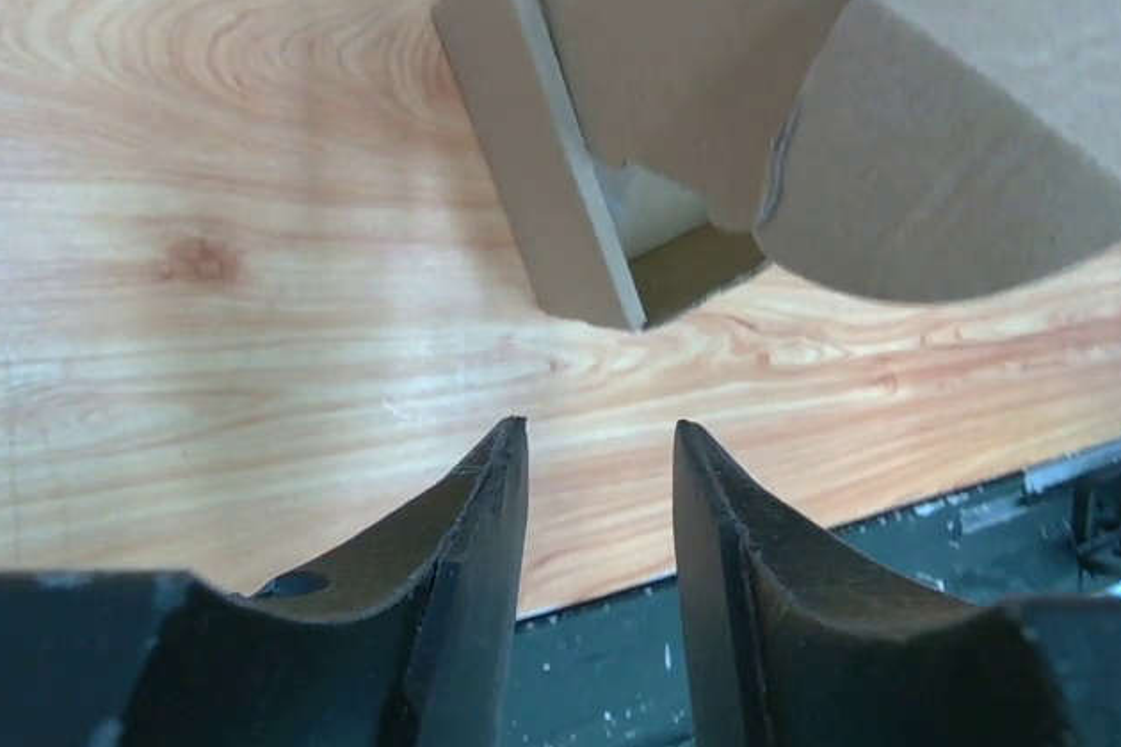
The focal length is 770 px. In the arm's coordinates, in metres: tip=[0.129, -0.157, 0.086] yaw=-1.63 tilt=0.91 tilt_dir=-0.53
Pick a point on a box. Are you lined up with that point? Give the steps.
Box: pixel (908, 123)
Spot straight below the gripper: (450, 374)
Offset right in the picture ≈ 0.013 m
Offset up in the picture ≈ 0.053 m
Picture right, in the arm's axes = (cos(yaw), sin(yaw)) = (cos(-1.63), sin(-1.63)) = (-0.059, -0.998)
Picture up, in the arm's axes = (-sin(yaw), cos(yaw)) = (0.998, -0.059)
Move = offset right × picture right + offset up × picture up = 0.013 × (-0.059, -0.998) + 0.053 × (0.998, -0.059) = (0.052, -0.016) m
New position = tip + move = (0.129, -0.157) + (0.052, -0.016) = (0.181, -0.173) m
Length of the move = √(0.052² + (-0.016)²) = 0.054 m
Lined up (within 0.02 m)? 0.054 ≥ 0.02, so no
